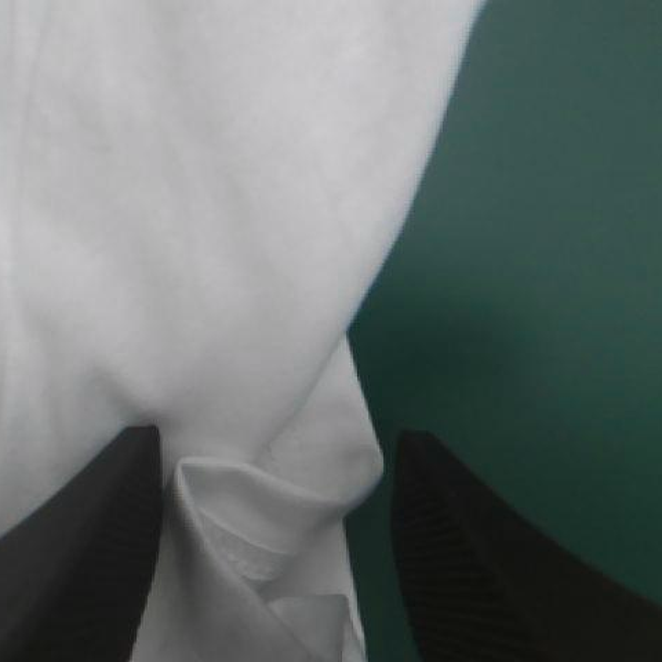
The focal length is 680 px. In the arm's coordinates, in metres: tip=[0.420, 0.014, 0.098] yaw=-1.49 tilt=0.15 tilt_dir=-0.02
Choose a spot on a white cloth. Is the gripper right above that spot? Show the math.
White cloth: pixel (116, 214)
Where the gripper would land: (276, 449)
Gap right in the picture ≈ -0.030 m
Gap up in the picture ≈ 0.045 m
Picture right, in the arm's axes = (cos(yaw), sin(yaw)) = (cos(-1.49), sin(-1.49)) = (0.081, -0.997)
Picture up, in the arm's axes = (-sin(yaw), cos(yaw)) = (0.997, 0.081)
Move = gap right × picture right + gap up × picture up = -0.030 × (0.081, -0.997) + 0.045 × (0.997, 0.081) = (0.042, 0.034) m
New position = tip + move = (0.420, 0.014) + (0.042, 0.034) = (0.462, 0.048) m
Length of the move = √(0.042² + 0.034²) = 0.054 m
Lined up (within 0.02 m)? 0.054 ≥ 0.02, so no
